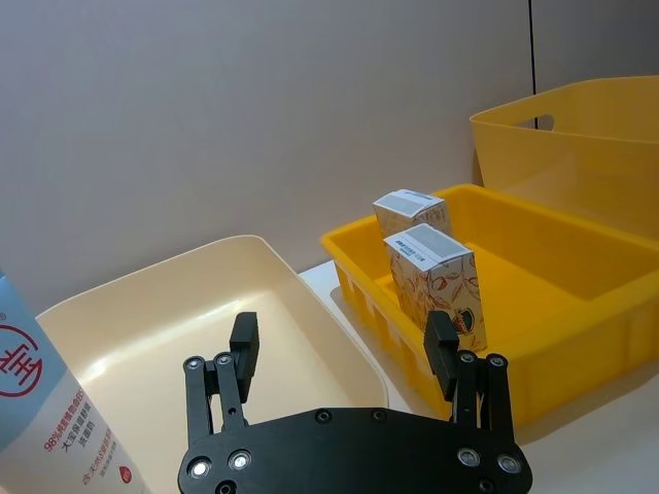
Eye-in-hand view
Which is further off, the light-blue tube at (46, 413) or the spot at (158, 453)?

spot at (158, 453)

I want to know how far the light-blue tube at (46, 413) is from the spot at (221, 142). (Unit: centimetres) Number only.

30.6

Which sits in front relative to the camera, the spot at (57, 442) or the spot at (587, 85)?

spot at (57, 442)

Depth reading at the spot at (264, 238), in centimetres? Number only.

48.8

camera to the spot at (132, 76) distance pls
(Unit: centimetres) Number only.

38.4

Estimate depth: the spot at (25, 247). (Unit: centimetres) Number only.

39.8

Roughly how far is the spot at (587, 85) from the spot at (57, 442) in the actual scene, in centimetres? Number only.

67.7

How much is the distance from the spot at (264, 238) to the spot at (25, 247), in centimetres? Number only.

24.2

